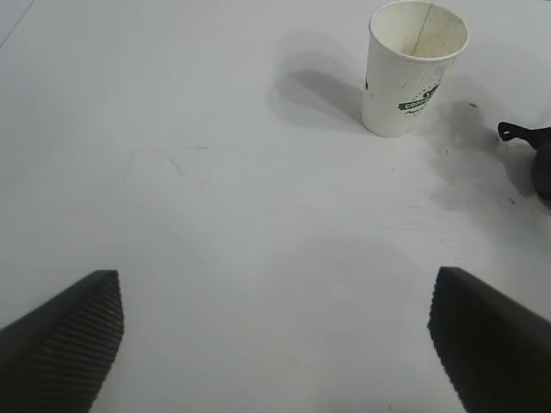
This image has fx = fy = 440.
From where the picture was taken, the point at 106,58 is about 51.4 centimetres away.
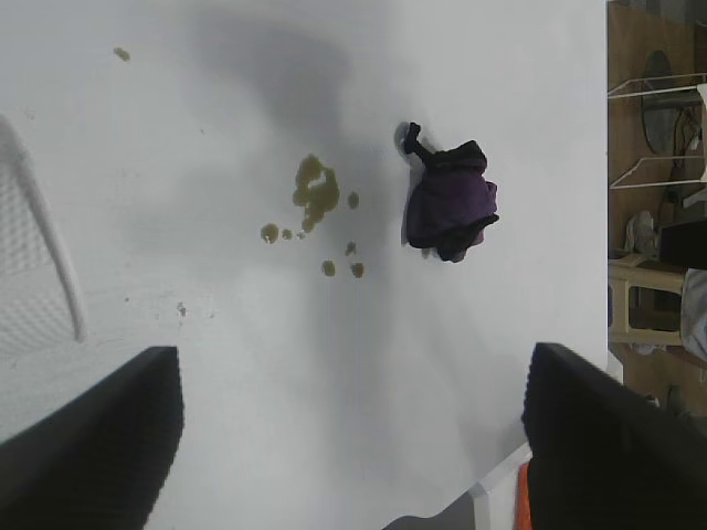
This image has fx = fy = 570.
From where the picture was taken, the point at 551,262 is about 57.8 centimetres away.
